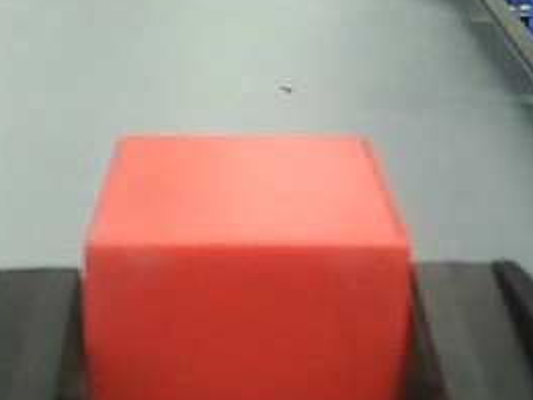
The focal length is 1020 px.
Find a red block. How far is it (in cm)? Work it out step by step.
Pixel: (249, 286)
Edge pixels: (85, 328), (406, 328)
Size in pixels = 406 - 85 = 321 px
True size ≈ 3.4 cm
Depth = focal length * true size / size in pixels = 1020 * 3.4 / 321 = 10.8 cm
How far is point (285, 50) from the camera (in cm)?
254.8
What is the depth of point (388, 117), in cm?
225.4
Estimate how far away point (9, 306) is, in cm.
10.6
